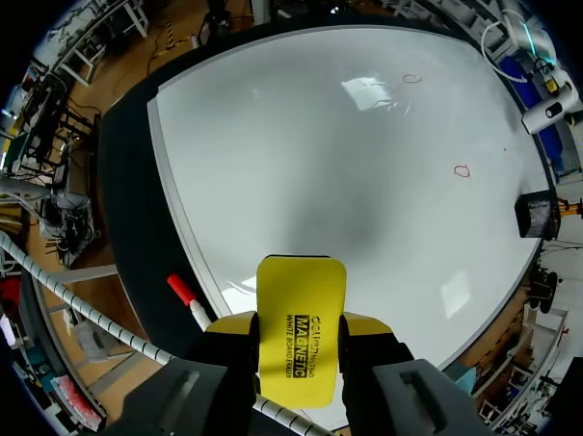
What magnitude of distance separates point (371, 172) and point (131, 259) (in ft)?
1.018

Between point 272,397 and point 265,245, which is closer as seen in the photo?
point 272,397

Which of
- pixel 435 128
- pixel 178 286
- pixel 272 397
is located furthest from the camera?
pixel 435 128

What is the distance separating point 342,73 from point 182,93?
222 millimetres

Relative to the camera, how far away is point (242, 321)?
8.4 cm

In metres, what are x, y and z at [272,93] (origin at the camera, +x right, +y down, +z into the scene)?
(-0.025, -0.152, 0.215)

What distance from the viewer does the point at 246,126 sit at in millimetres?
211

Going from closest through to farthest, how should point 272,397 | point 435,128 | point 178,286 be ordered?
point 272,397 → point 178,286 → point 435,128

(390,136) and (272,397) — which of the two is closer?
(272,397)

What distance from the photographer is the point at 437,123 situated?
0.701ft

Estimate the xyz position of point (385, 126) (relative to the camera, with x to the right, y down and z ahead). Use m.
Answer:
(0.114, -0.113, 0.211)

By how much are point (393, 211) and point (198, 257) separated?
0.216 m

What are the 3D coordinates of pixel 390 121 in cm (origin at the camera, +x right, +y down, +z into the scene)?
(12.2, -12.2, 21.2)

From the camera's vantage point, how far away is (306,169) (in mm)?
205

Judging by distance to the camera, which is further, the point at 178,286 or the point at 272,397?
the point at 178,286

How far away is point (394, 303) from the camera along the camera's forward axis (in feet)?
0.628

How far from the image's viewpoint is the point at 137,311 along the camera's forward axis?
0.631 ft

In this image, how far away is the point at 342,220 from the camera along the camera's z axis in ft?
0.657

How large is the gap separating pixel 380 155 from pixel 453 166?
0.122 meters

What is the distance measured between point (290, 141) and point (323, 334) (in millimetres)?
186

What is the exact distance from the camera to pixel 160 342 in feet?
0.618

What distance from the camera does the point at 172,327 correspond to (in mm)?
191

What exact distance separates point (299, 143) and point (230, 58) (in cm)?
18.8
